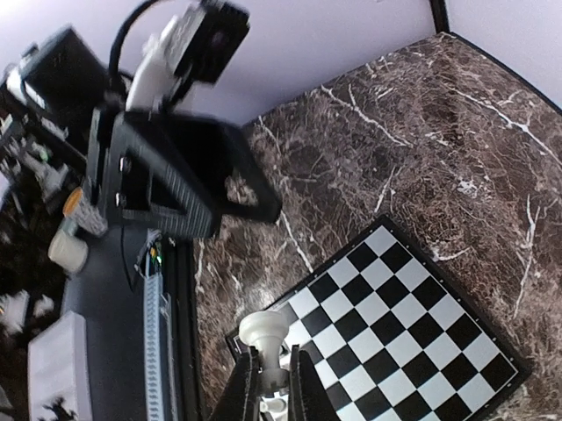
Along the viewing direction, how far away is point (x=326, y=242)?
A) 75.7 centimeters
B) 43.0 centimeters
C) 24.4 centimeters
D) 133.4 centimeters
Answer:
B
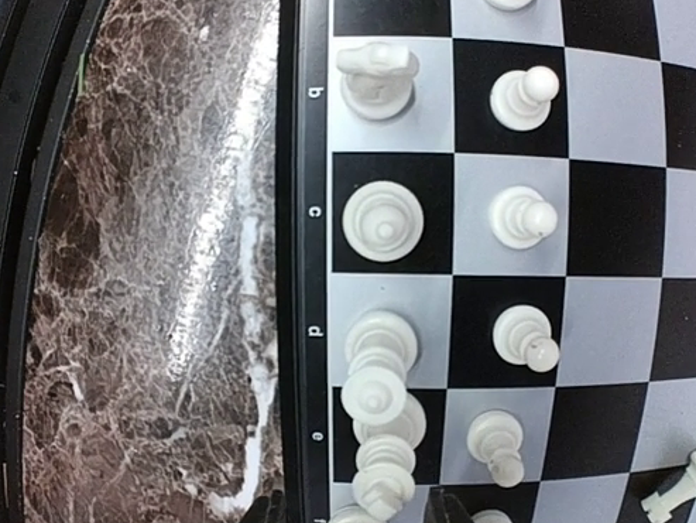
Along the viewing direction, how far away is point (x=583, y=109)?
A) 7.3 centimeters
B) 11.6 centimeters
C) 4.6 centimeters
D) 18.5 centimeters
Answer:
B
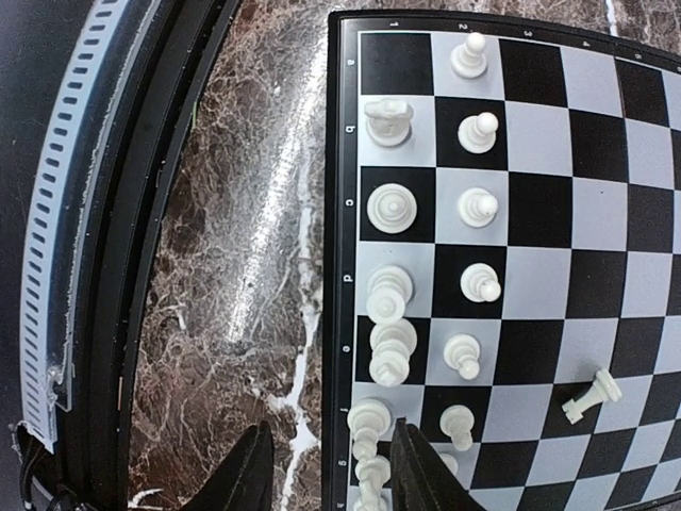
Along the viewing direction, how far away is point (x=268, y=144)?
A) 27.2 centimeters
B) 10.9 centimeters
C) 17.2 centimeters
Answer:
C
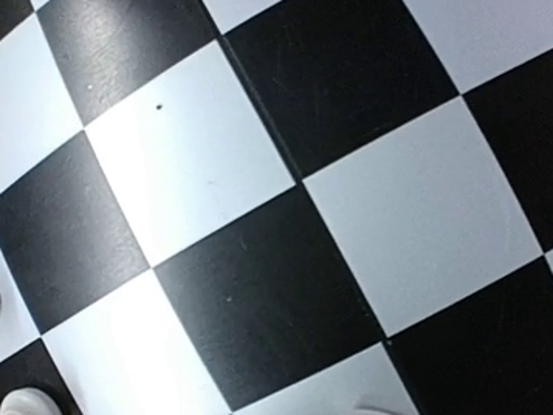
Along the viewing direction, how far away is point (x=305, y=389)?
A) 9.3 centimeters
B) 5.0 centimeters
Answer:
A
